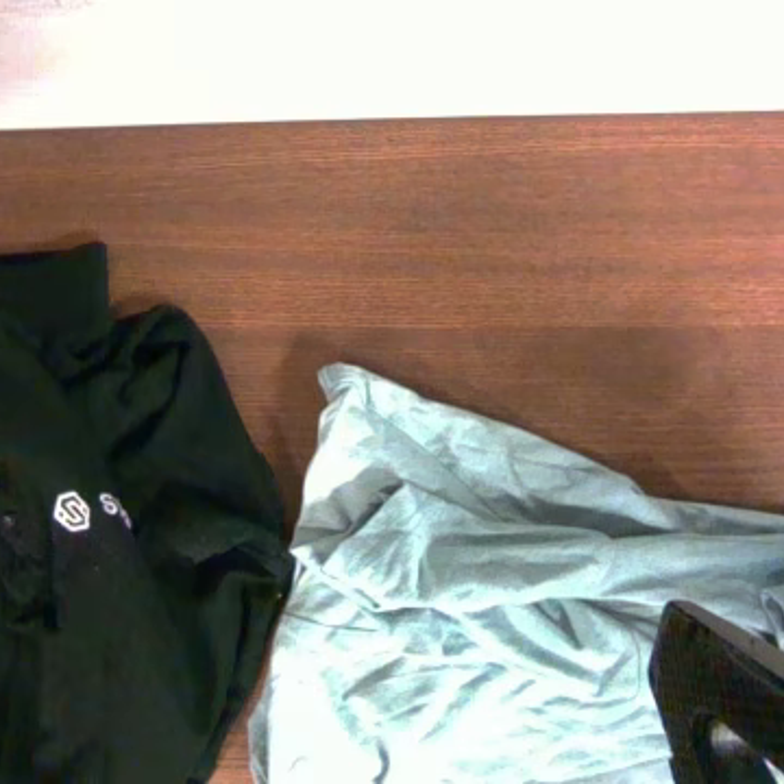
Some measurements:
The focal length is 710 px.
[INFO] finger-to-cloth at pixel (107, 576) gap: 30.6 centimetres
